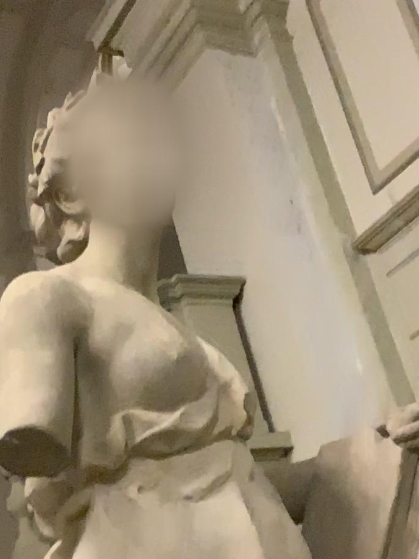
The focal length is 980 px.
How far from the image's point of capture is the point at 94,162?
262 centimetres

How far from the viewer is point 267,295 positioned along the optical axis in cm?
492

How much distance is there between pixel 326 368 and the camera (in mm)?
4659

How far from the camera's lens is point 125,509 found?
85.7 inches

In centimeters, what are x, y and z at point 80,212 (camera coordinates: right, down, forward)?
(-35, -18, 266)

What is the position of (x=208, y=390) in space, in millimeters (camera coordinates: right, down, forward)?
(-3, 263, 2300)

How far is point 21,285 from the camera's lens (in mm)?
2328

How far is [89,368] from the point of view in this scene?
2271mm

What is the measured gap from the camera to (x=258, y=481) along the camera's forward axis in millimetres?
2348

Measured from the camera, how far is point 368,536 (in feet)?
7.93

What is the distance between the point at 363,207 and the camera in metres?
5.00
